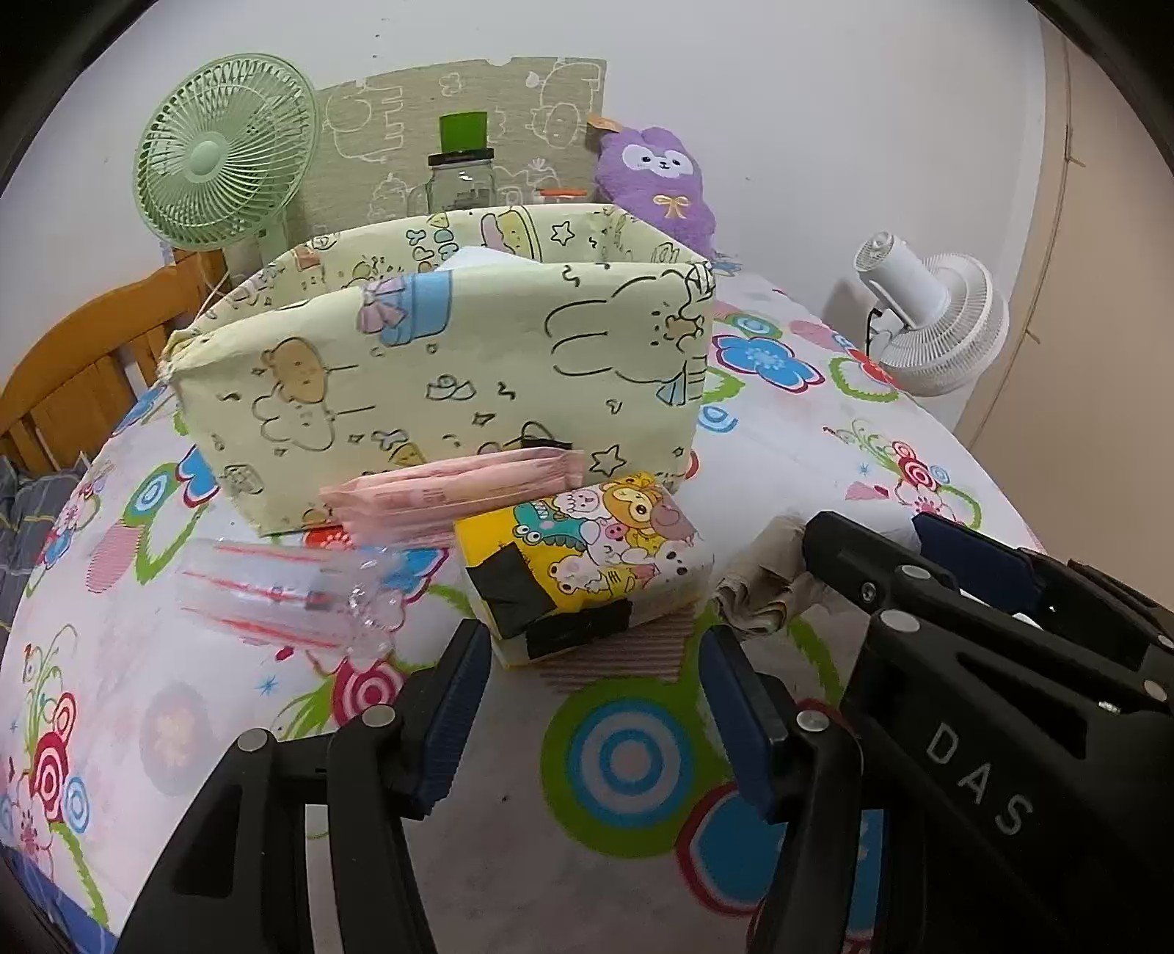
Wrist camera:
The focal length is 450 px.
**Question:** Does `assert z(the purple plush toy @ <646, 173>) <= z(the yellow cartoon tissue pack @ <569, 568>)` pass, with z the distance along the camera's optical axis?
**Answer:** No

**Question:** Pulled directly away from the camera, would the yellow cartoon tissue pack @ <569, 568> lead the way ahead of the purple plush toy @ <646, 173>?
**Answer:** No

